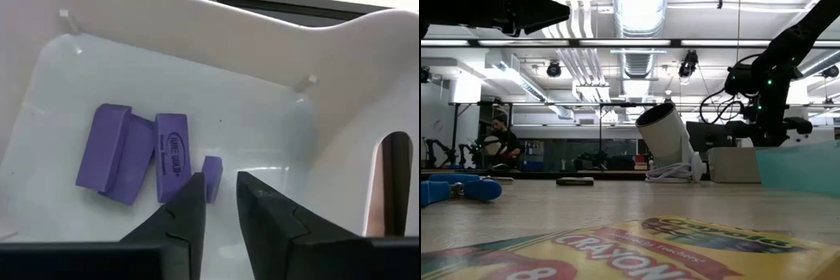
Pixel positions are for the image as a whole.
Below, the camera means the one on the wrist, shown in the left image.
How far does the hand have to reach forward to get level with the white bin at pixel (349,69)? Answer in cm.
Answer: 4.0
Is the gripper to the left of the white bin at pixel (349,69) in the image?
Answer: yep
